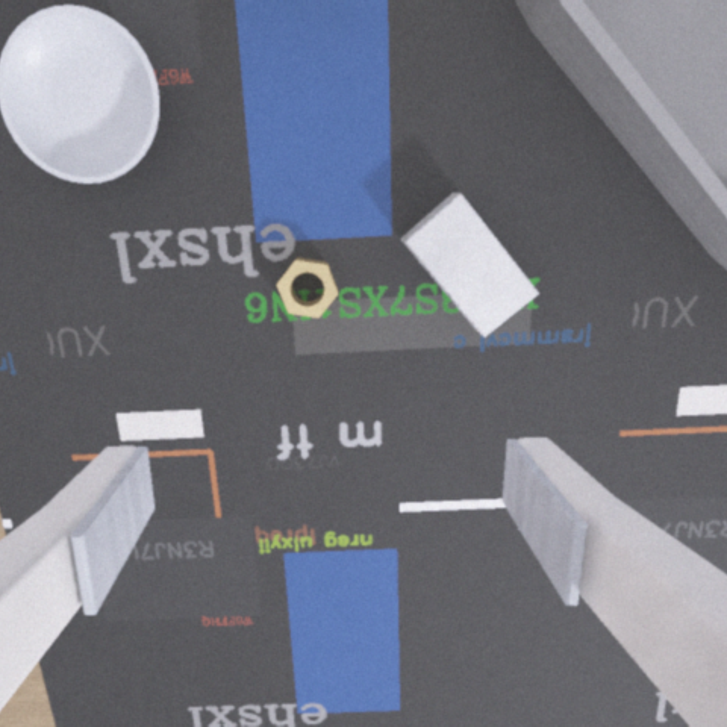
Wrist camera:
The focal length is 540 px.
> Please find the distance between the nut at (x=299, y=303) and the gripper's fingertips.
0.202 meters.
> Sideways distance, fingertips to the block at (x=470, y=264)?
Right: 0.084 meters.
> fingertips to the bowl at (x=78, y=94), forward component along the tool axis only?
0.212 meters.
> how far is the spot at pixel (x=3, y=290) away from the gripper tips
0.298 meters.
> How much more must the gripper move forward for its fingers to be level with the block at (x=470, y=264)?
0.191 meters.
> What's the left-right and up-down distance between where the gripper is pointing and the bowl at (x=78, y=94)?
Left: 0.139 meters and up: 0.126 meters.
